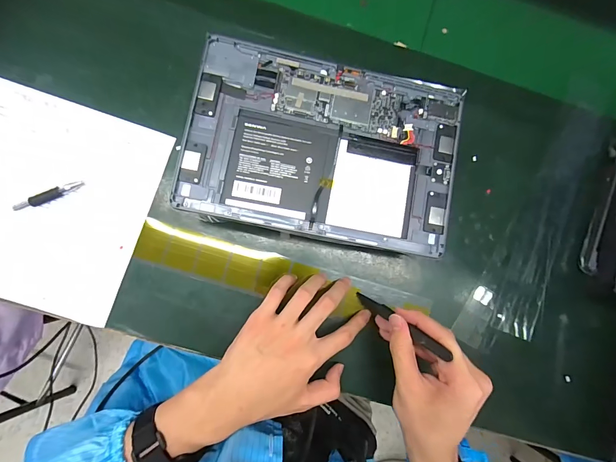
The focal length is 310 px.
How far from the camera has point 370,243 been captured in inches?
11.69

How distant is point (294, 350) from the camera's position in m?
0.285

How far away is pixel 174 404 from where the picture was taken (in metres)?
0.277

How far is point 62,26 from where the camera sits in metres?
0.342

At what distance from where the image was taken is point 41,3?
13.29 inches

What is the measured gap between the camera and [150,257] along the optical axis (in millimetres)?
325

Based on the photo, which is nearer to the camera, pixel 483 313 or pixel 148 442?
pixel 148 442

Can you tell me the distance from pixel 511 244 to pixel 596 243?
0.092 m

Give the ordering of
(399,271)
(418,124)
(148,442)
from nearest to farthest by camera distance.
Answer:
(148,442) < (418,124) < (399,271)

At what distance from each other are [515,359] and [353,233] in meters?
0.245

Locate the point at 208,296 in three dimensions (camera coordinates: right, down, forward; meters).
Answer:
(-0.105, 0.069, 0.330)

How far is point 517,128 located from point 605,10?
65.2cm

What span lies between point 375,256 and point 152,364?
356 mm

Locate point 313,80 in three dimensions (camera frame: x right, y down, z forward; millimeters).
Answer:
(5, -146, 305)

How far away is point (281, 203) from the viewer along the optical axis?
0.290 m

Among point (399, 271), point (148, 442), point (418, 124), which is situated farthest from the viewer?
point (399, 271)

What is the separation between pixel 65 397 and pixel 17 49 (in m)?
1.005

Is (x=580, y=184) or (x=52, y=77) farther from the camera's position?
(x=580, y=184)

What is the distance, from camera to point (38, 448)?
0.889ft

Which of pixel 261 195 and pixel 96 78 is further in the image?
pixel 96 78

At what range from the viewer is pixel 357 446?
1.372 ft

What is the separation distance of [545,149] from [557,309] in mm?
192

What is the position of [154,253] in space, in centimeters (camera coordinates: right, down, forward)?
(-15.8, 2.3, 32.5)
